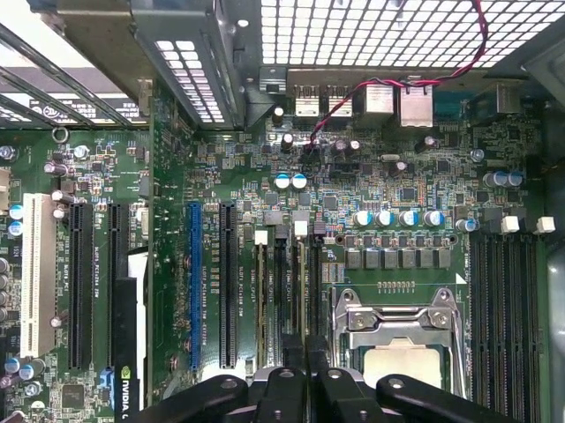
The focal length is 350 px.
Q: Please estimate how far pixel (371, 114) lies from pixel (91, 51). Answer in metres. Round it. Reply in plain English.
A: The actual distance between pixel (371, 114) and pixel (91, 51) is close to 0.13 m.
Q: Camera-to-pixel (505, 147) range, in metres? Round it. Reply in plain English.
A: From the viewpoint of this photo, pixel (505, 147) is 0.21 m away.
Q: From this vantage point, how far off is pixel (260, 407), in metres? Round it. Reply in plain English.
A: From the lens, pixel (260, 407) is about 0.09 m away.
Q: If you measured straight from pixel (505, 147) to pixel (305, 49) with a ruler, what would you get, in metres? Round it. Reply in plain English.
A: The distance from pixel (505, 147) to pixel (305, 49) is 0.14 m.
